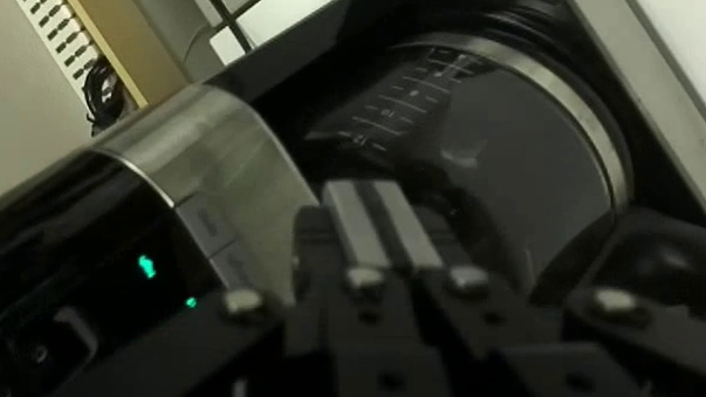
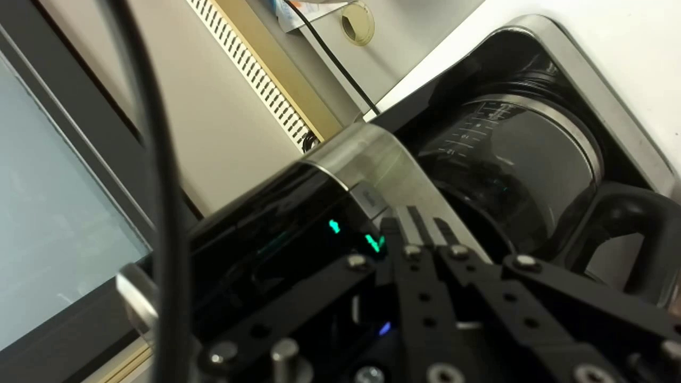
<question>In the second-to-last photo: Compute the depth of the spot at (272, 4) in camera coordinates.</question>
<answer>about 0.54 metres</answer>
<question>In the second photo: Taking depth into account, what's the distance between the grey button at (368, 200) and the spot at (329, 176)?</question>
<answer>about 0.02 metres</answer>
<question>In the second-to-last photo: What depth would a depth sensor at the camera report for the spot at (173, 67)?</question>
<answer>about 0.71 metres</answer>
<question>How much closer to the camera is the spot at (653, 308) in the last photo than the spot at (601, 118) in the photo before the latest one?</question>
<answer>0.27 metres</answer>
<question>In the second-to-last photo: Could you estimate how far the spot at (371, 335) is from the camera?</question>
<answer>about 0.11 metres</answer>
